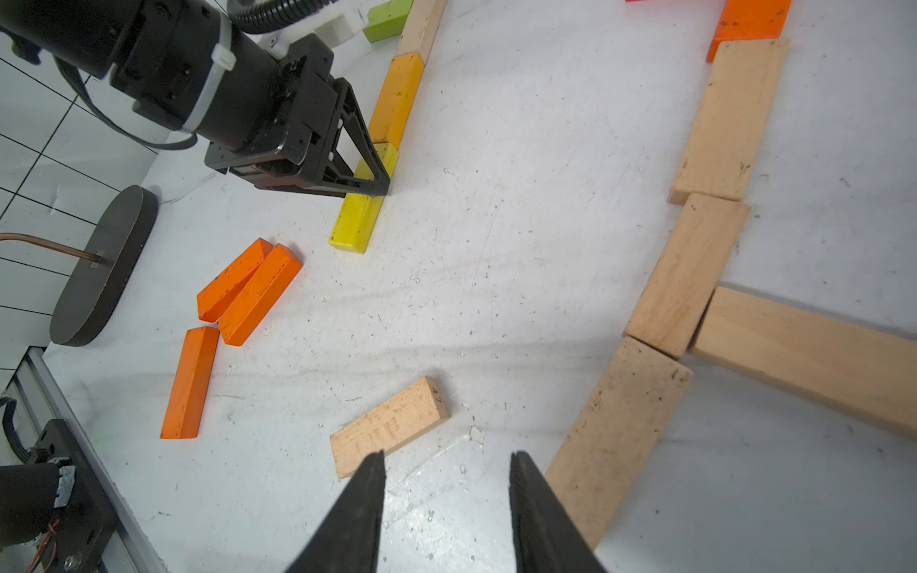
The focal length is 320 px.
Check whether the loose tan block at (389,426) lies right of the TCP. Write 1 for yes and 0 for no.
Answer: 0
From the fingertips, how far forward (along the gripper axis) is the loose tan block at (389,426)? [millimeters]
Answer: 71
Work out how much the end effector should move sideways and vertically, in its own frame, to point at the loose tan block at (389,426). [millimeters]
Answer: 34 to the left, 64 down
